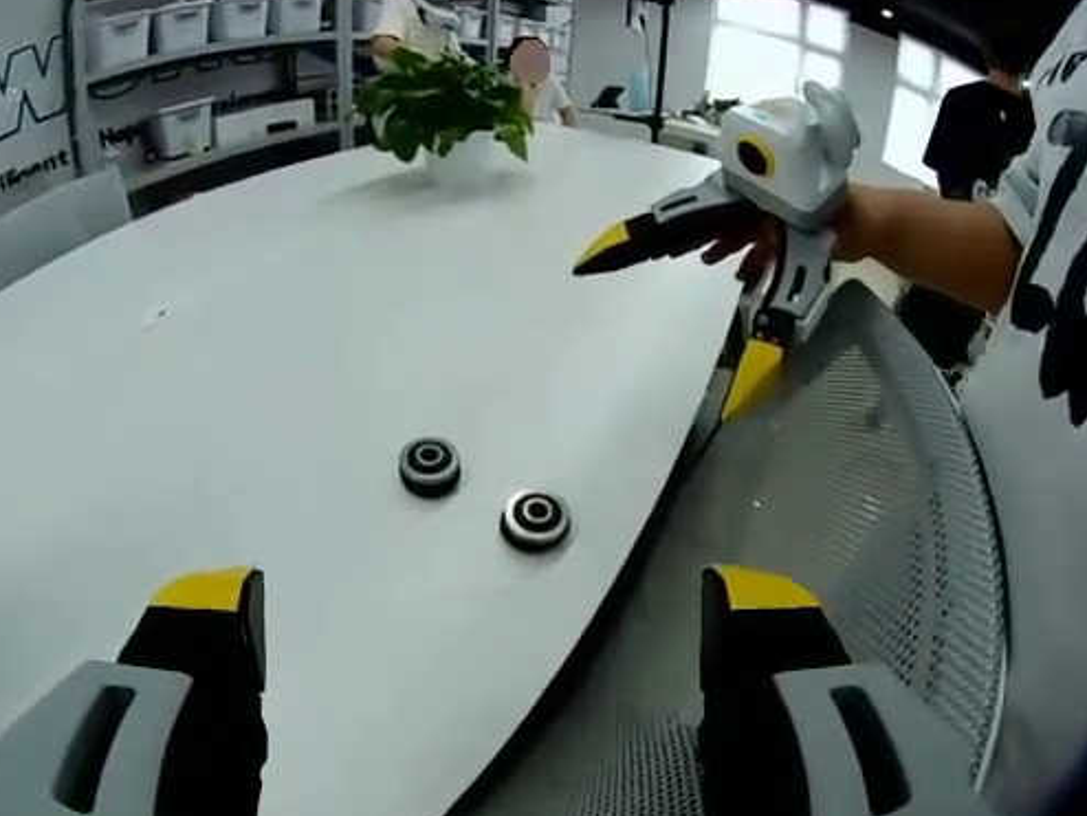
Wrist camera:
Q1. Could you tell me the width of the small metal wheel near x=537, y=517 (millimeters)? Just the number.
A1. 43

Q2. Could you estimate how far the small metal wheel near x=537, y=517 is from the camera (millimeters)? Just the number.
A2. 280

